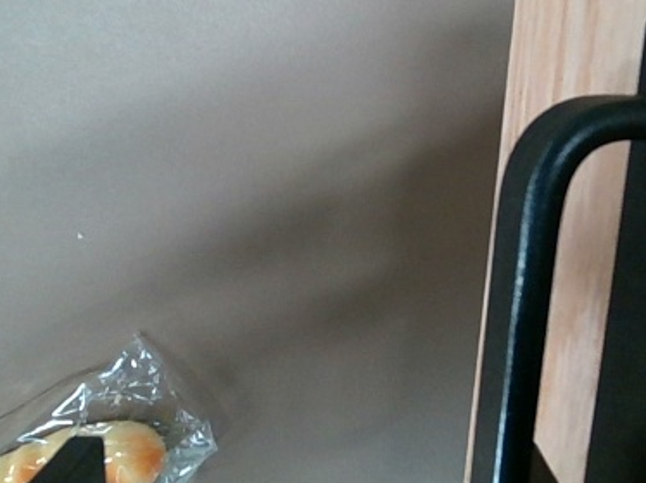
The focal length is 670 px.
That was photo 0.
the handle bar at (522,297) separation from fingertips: 0.079 m
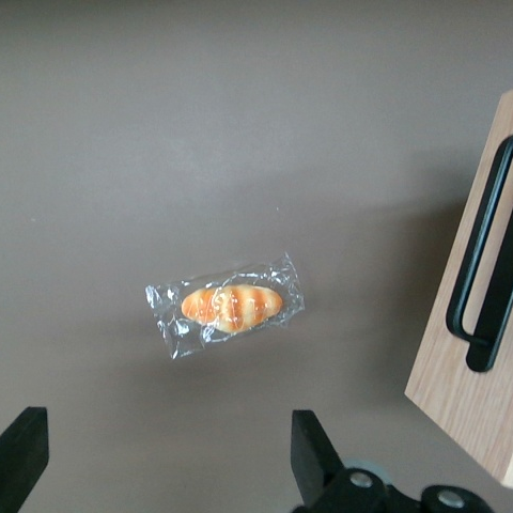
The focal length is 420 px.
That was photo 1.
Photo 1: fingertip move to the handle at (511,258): 0.244 m right, then 0.032 m up, then 0.146 m forward
